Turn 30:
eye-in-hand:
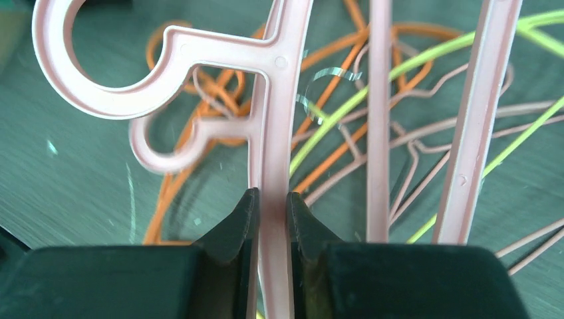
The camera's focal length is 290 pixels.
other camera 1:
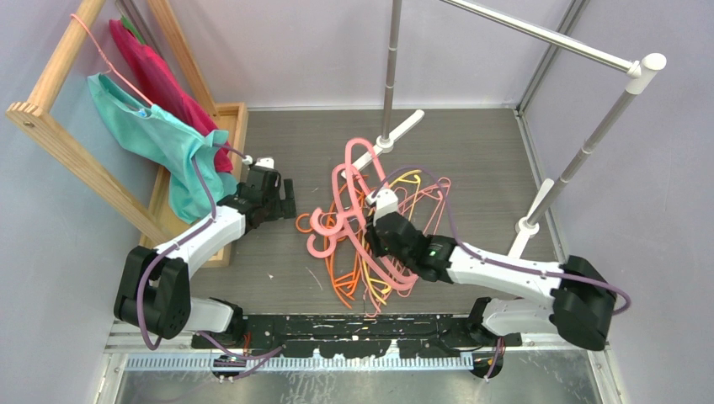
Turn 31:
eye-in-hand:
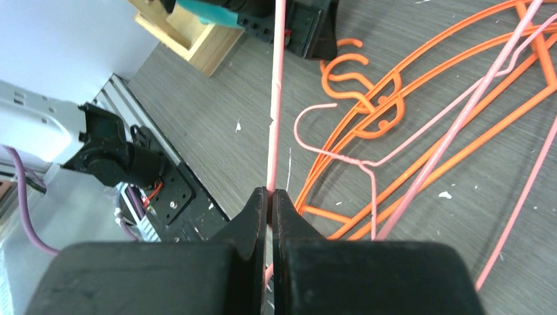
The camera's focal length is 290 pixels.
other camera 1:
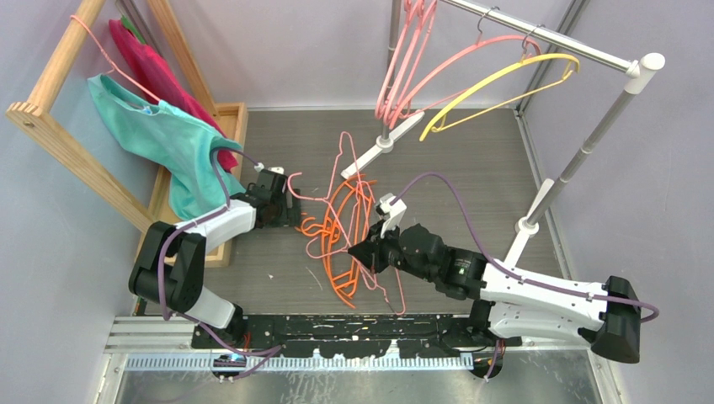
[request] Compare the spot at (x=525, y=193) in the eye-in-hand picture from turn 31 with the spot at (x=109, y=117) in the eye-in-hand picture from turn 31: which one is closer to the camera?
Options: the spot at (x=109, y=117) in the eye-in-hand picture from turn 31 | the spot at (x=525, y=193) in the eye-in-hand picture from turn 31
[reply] the spot at (x=525, y=193) in the eye-in-hand picture from turn 31
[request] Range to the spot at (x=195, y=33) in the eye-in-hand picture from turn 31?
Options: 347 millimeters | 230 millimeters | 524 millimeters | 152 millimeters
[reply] 524 millimeters
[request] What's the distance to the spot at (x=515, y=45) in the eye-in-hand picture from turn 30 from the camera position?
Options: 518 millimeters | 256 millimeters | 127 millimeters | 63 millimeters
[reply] 256 millimeters
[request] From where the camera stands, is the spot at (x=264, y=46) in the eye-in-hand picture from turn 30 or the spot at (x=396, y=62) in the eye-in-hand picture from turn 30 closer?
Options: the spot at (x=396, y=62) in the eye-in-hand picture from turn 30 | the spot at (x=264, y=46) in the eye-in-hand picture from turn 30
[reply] the spot at (x=264, y=46) in the eye-in-hand picture from turn 30
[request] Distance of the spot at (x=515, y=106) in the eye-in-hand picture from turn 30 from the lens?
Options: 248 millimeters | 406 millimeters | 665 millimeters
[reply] 248 millimeters
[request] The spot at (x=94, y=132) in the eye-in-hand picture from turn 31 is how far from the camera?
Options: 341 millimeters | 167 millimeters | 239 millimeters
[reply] 341 millimeters
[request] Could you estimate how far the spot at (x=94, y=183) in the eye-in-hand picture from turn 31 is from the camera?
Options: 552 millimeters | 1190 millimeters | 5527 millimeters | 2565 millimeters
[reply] 552 millimeters
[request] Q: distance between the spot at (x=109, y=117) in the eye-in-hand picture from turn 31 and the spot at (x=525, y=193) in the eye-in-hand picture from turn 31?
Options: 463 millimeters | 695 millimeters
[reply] 463 millimeters
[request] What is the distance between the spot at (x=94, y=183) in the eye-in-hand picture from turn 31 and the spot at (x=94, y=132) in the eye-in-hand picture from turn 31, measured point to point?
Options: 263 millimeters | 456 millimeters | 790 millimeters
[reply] 263 millimeters
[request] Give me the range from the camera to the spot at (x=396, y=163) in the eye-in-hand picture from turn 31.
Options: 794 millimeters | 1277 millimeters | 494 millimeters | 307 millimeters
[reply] 307 millimeters
